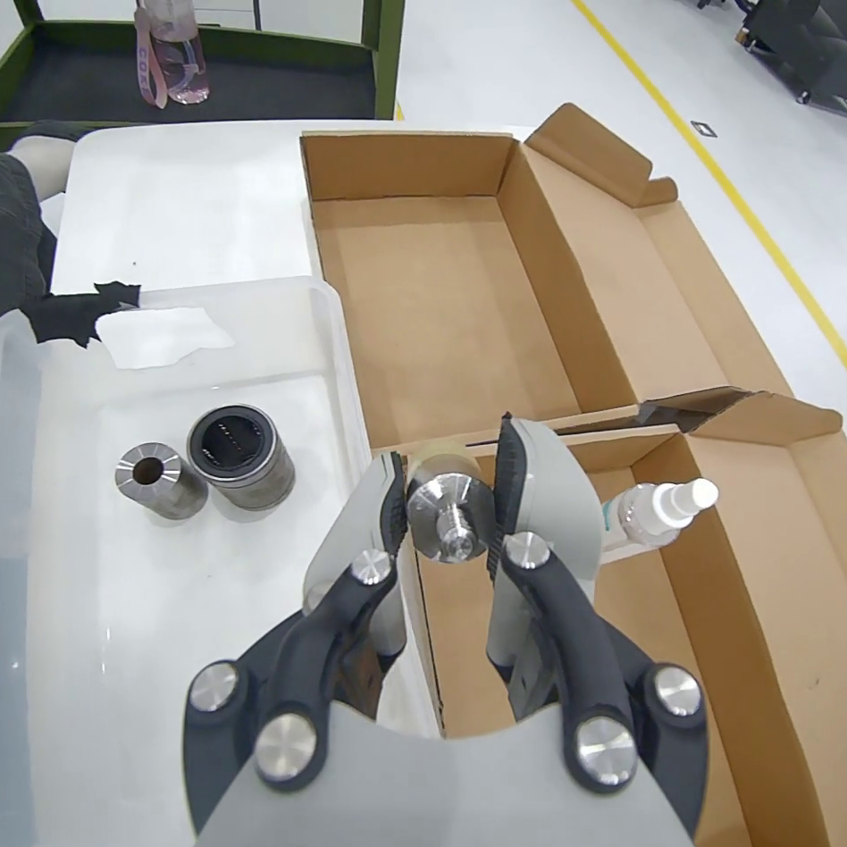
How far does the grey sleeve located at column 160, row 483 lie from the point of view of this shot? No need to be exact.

25cm

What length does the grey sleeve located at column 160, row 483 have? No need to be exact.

6cm

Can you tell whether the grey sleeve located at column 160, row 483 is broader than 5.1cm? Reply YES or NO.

NO

